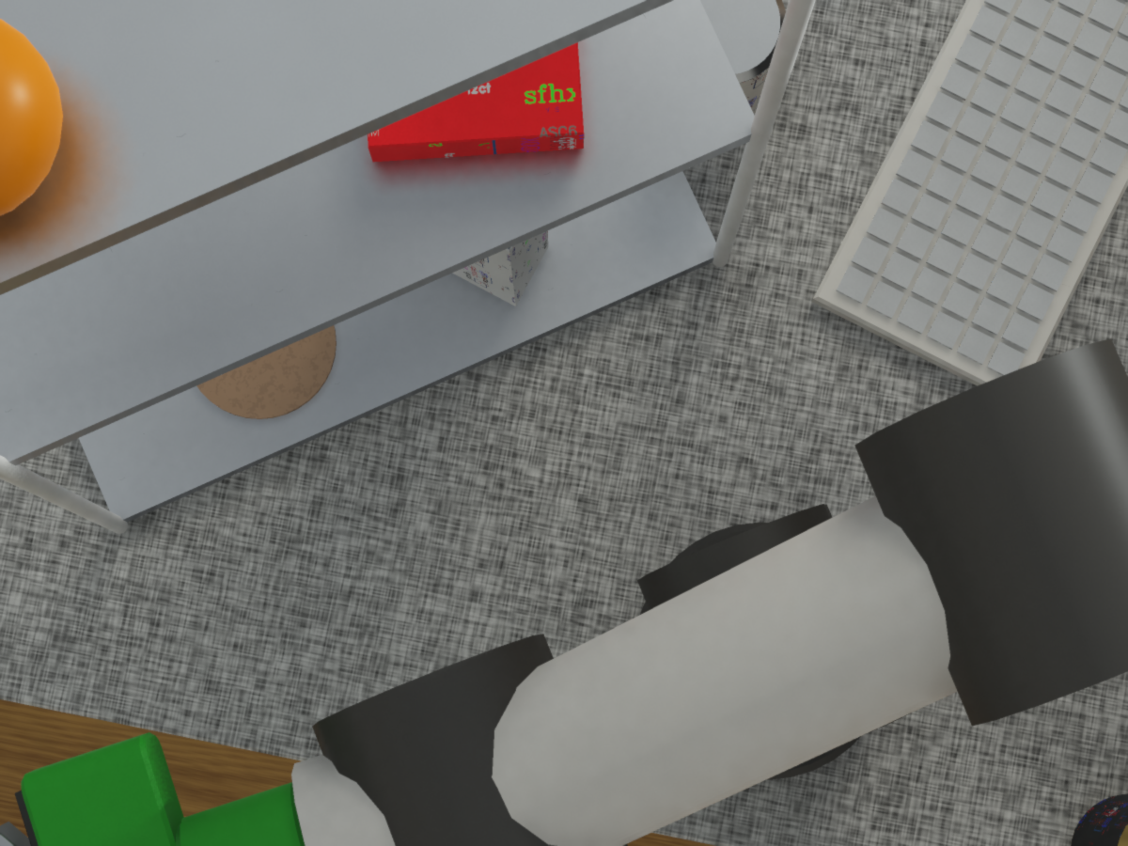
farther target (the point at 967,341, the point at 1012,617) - The point at 967,341
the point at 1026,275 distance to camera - 1.41 m
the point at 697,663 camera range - 0.98 m
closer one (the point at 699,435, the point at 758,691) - The point at 758,691
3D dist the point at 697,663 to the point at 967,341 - 0.48 m
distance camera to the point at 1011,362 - 1.40 m
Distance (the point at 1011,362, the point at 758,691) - 0.49 m
